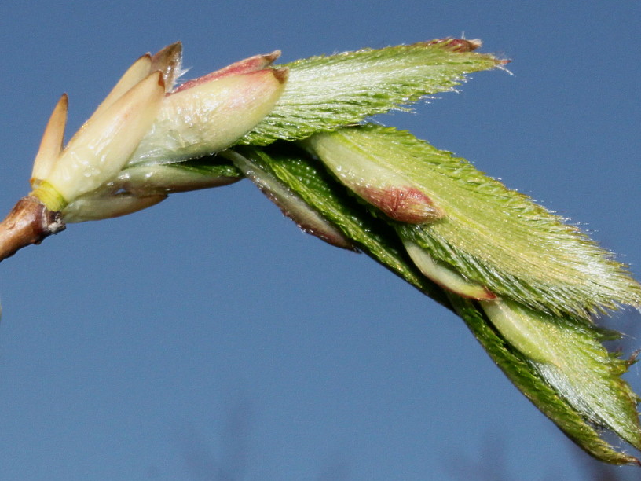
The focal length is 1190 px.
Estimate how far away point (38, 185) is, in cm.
9.9
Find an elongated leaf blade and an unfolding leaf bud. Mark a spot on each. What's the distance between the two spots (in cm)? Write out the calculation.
Elongated leaf blade: pixel (365, 86), depth ≈ 10.1 cm
Unfolding leaf bud: pixel (210, 115), depth ≈ 9.9 cm
Offset in the image plane ≈ 1.3 cm
Depth offset = 10.1 - 9.9 = 0.2 cm
Total distance = √(offset in the image plane² + depth offset²) = √(1.3² + 0.2²) = 1.3 cm
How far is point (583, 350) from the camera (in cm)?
10.2
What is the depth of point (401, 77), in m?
0.10
